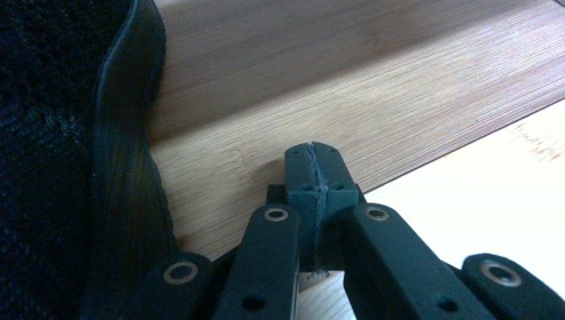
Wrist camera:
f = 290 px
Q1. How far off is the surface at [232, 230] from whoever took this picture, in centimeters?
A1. 10.8

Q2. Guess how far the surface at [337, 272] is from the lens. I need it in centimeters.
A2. 8.9

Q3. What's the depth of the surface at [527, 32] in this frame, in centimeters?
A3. 15.1

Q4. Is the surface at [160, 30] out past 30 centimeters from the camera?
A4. no

